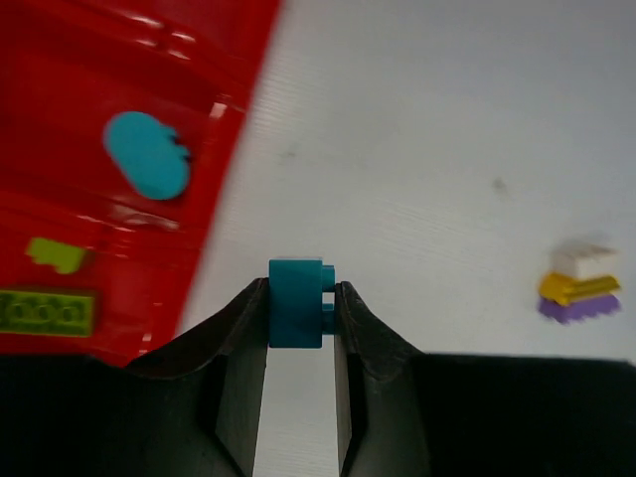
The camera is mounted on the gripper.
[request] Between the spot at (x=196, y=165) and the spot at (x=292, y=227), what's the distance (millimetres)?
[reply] 95 millimetres.
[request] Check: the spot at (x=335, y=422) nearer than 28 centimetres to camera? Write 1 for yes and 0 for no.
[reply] 0
